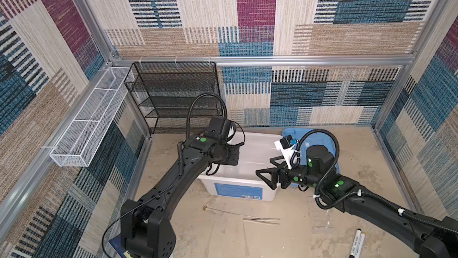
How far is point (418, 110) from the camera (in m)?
0.971
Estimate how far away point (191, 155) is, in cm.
57.5
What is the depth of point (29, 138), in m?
0.609
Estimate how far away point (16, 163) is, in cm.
57.2
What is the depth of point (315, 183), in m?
0.660
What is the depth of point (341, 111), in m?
1.223
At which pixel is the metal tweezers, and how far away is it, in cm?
(257, 219), 91.9 cm
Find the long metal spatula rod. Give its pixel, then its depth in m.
(205, 208), 0.948 m
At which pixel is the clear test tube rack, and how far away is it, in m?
(321, 223), 0.894 m
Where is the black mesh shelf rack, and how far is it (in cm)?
(176, 97), 112.3 cm
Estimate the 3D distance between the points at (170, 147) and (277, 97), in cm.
56.8
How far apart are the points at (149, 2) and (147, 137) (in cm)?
64.8
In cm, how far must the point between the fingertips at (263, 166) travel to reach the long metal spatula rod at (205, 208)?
33.3
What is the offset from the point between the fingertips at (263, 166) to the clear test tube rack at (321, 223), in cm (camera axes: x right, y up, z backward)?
22.3, -22.2, -12.1
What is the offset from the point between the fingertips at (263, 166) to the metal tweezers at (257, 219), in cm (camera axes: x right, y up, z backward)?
-1.8, -21.2, -14.6
